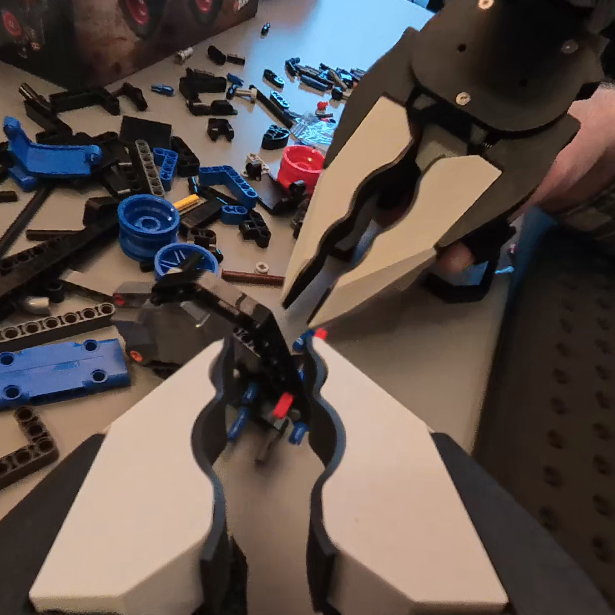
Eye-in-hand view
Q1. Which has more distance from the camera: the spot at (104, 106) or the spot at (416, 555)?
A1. the spot at (104, 106)

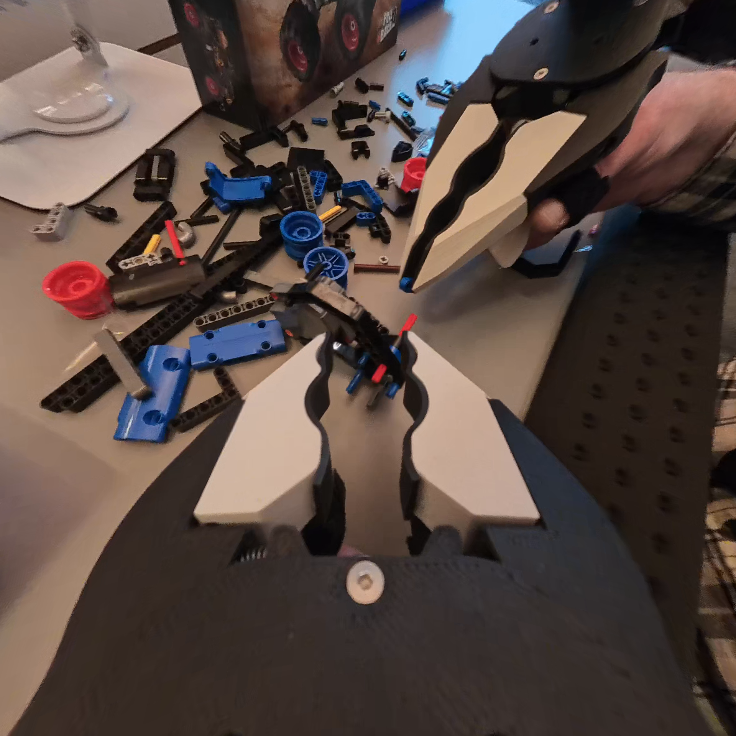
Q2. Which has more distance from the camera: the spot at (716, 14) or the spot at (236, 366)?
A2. the spot at (716, 14)

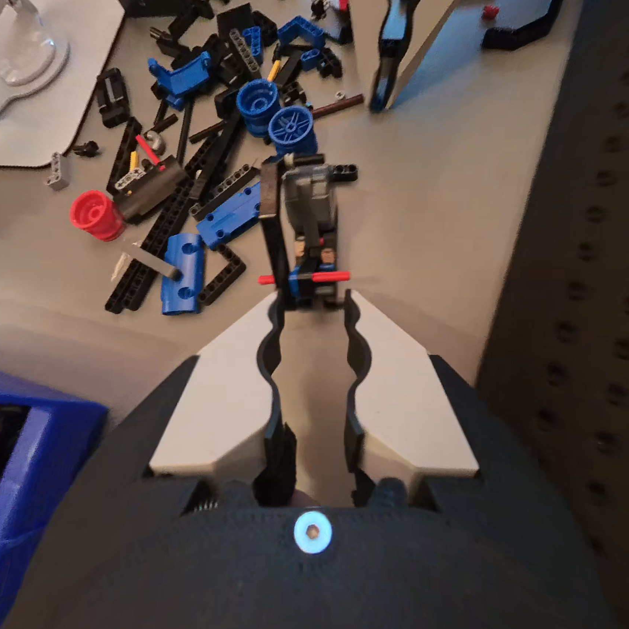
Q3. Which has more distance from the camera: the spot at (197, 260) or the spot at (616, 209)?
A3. the spot at (197, 260)

